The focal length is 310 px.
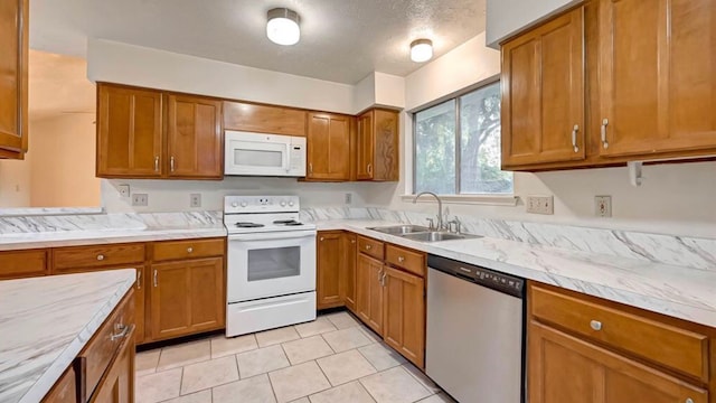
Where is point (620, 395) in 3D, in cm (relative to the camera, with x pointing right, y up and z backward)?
(90, -67, -105)

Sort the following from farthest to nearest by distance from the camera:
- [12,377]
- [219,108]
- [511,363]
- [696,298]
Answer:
[219,108], [511,363], [696,298], [12,377]

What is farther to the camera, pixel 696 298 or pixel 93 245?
pixel 93 245

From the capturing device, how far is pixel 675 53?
1.13m

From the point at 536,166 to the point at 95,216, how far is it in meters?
3.38

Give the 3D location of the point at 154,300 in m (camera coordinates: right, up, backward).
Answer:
(-1.56, -0.76, -2.34)

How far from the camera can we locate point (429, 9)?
79.5 inches

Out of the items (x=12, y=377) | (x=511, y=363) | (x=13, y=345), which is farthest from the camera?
(x=511, y=363)

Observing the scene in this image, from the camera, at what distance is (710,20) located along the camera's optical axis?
1047mm

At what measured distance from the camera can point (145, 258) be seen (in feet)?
7.54

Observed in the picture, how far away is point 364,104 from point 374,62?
50 centimetres

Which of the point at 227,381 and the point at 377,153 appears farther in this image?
the point at 377,153

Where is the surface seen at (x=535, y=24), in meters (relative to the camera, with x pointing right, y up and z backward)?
(0.92, 0.92, -1.59)

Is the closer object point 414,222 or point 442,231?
point 442,231

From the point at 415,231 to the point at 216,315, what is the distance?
1847 millimetres

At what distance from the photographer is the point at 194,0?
1963 mm

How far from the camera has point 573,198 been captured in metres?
1.74

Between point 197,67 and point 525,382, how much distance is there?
3.31 m

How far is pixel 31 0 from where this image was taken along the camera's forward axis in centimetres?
193

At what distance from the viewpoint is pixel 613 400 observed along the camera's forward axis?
3.49 ft

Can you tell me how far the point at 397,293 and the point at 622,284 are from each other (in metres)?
1.35

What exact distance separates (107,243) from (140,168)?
704mm

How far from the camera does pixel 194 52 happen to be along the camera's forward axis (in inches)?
106
